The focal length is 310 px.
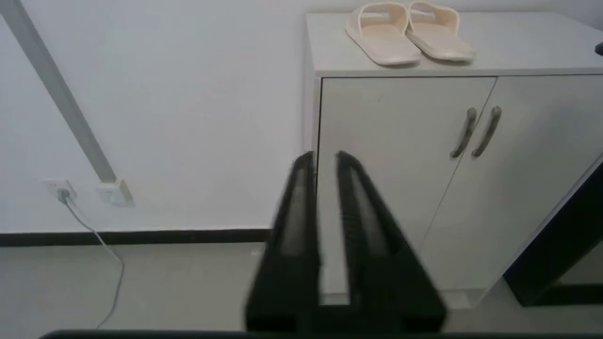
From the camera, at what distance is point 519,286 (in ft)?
2.564

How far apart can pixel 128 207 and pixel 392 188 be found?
0.666 m

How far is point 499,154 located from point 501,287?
584mm

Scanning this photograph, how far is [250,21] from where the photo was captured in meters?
0.522

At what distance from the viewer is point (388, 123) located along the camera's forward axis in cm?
38.1

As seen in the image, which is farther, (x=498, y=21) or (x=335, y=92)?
(x=498, y=21)

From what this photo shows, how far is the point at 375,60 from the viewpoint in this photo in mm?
343

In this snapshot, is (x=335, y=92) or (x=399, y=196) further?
(x=399, y=196)

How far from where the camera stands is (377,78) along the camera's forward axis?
1.124ft

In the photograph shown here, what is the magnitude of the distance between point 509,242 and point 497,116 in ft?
1.037

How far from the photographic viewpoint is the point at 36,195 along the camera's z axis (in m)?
0.752

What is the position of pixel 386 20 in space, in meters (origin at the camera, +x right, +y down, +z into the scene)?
(0.118, -0.200, 0.402)

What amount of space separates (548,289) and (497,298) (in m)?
0.117

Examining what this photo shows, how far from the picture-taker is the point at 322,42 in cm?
39.5

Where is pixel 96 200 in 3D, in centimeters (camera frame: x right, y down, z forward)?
(-50.0, 6.8, 76.8)

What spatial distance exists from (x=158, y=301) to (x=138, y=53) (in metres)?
0.586

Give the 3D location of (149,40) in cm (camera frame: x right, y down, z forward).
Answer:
(-25.6, -22.9, 53.4)

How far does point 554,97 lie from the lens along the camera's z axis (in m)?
0.376

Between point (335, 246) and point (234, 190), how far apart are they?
321 millimetres

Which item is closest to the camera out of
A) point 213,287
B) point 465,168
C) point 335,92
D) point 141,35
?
point 335,92

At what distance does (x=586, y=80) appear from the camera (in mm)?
366

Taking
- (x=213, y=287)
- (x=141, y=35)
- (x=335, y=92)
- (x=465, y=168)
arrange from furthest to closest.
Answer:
(x=213, y=287) > (x=141, y=35) > (x=465, y=168) > (x=335, y=92)

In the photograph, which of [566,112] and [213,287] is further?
[213,287]
